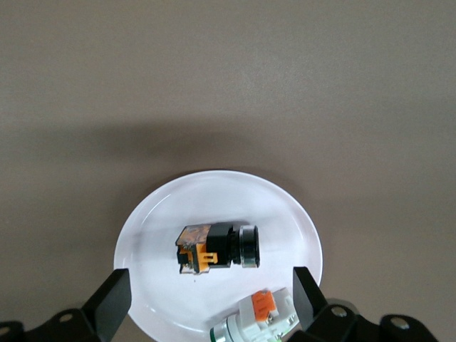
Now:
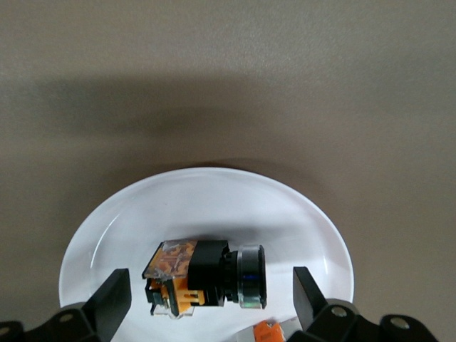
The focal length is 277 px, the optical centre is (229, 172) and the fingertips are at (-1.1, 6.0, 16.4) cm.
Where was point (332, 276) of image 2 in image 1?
[307, 252]
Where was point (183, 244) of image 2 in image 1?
[201, 227]
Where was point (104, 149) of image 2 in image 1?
[141, 164]
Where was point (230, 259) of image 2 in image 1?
[234, 234]
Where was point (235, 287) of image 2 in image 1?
[238, 252]
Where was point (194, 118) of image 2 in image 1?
[209, 140]
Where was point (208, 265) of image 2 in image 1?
[220, 236]
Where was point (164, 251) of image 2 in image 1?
[188, 231]
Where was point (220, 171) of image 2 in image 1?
[227, 173]
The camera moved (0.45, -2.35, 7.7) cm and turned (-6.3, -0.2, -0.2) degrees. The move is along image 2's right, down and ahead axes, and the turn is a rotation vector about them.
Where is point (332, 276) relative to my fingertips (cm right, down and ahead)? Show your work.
Match in image 1: (307, 252)
Lens distortion: small
With the camera's turn undone = (307, 252) rotated by (6.3, 0.2, 0.2) degrees = (306, 220)
Disparity in y = 220 - 276 = -56 px
Pixels from centre = 220 - 172 = 48 px
Depth = (focal length * move down - pixels from centre * move ahead) / disparity = (277 * (-2.35) - 48 * 7.7) / (-56) = (-650.95 - 369.6) / (-56) = -1020.55 / (-56) = 18.2 cm
Right of the camera = (x - centre x) * depth / focal length = (332 - 229) * 18.2 / 277 = 6.8 cm
Down from the camera = (y - centre y) * depth / focal length = (276 - 172) * 18.2 / 277 = 6.8 cm
From the fingertips = (right, down, depth) - fingertips = (6.8, 6.8, 18.2) - (-1.1, 6.0, 16.4) = (7.9, 0.8, 1.8) cm
Between the fingers? no
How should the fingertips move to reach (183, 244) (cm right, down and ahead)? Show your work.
Match in image 1: (201, 227)
Lens distortion: small
With the camera's turn undone = (201, 227) rotated by (6.3, 0.2, 0.2) degrees = (202, 196)
Disparity in y = 196 - 244 = -48 px
Pixels from centre = 196 - 172 = 24 px
Depth = (focal length * move down - pixels from centre * move ahead) / disparity = (277 * (-2.35) - 24 * 7.7) / (-48) = (-650.95 - 184.8) / (-48) = -835.75 / (-48) = 17.4 cm
Right of the camera = (x - centre x) * depth / focal length = (183 - 229) * 17.4 / 277 = -2.9 cm
Down from the camera = (y - centre y) * depth / focal length = (244 - 172) * 17.4 / 277 = 4.5 cm
From the fingertips = (right, down, depth) - fingertips = (-2.9, 4.5, 17.4) - (-1.1, 6.0, 16.4) = (-1.8, -1.5, 1.0) cm
Between the fingers? maybe
